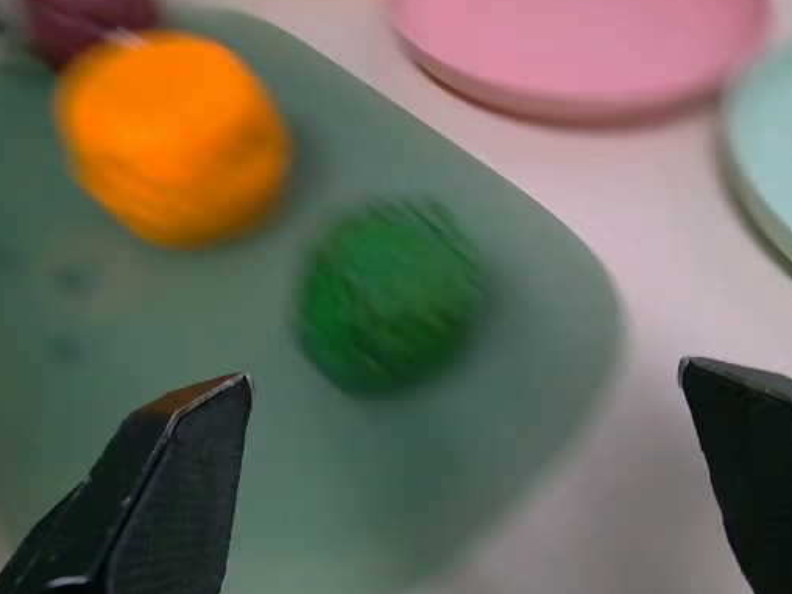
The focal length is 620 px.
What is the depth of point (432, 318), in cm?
16.9
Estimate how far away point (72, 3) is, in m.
0.25
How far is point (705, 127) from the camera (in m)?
0.28
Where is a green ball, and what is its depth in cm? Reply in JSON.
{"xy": [393, 295], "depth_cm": 16.7}
